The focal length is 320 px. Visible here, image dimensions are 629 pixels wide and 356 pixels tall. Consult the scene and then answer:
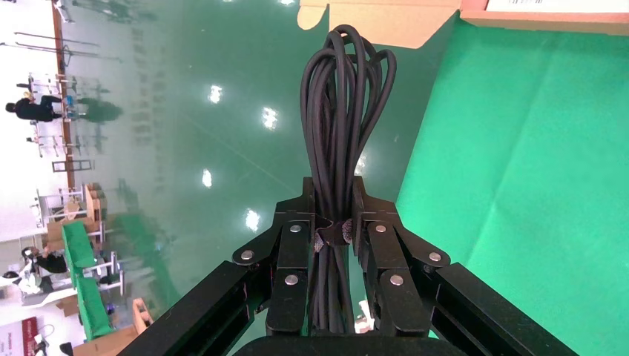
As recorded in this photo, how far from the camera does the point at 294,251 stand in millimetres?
107

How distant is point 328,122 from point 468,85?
262 mm

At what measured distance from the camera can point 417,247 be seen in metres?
0.114

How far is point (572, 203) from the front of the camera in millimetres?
300

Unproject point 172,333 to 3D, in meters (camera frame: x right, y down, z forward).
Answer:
(-0.034, 0.036, 0.076)

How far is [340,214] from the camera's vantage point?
0.156 metres

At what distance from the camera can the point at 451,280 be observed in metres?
0.097

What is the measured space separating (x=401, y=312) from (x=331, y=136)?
0.089 m

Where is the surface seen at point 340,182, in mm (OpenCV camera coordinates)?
(12, 0, 153)

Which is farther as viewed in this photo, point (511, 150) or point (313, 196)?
point (511, 150)

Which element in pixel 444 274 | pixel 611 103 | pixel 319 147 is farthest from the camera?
pixel 611 103

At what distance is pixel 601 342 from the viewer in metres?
0.298

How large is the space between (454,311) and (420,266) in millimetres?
17

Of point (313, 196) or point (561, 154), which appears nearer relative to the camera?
point (313, 196)

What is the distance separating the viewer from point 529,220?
32.7cm

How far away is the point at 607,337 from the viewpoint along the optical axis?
0.970 ft

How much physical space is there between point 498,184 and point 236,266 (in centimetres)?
32.6

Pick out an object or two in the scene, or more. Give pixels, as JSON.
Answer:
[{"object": "data cable", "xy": [343, 111]}]
